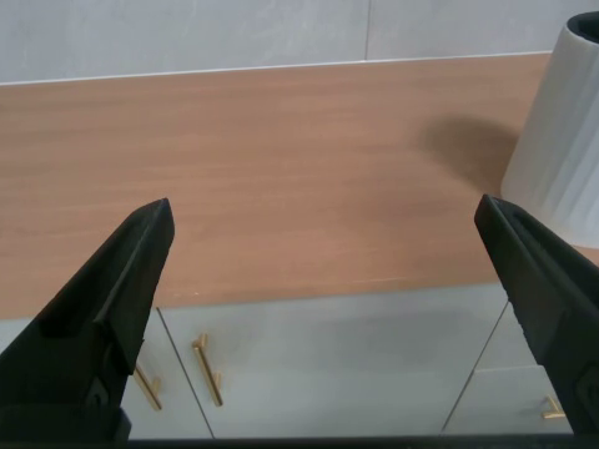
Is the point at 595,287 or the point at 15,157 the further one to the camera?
the point at 15,157

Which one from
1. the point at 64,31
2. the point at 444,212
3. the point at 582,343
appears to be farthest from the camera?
the point at 64,31

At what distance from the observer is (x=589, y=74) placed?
0.332m

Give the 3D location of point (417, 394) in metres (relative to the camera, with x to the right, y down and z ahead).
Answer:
(0.178, 0.258, 0.604)

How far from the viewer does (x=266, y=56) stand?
2.666 ft

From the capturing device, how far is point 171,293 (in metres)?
0.390

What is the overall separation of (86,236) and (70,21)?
1.683ft

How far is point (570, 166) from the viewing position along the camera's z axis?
37.2 centimetres

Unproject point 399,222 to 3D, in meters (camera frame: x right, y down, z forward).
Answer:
(0.114, -0.002, 0.461)

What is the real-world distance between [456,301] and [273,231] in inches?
8.17

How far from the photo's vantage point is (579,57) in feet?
1.103

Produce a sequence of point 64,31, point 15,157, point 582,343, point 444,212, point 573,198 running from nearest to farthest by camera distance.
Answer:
1. point 582,343
2. point 573,198
3. point 444,212
4. point 15,157
5. point 64,31

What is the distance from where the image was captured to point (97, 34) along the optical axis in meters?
0.756

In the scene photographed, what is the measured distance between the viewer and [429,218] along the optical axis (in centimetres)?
46.6

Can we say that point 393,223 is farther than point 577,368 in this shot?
Yes

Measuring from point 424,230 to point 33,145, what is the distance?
0.587 metres

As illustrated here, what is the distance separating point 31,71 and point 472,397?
100.5 centimetres

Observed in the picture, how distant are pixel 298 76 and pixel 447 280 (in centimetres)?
53.8

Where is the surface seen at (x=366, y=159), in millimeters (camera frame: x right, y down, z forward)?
(92, -91, 561)

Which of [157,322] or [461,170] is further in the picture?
[461,170]

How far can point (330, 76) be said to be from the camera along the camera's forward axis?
0.783 m

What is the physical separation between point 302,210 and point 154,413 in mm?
356

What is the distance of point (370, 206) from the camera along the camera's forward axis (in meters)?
0.485
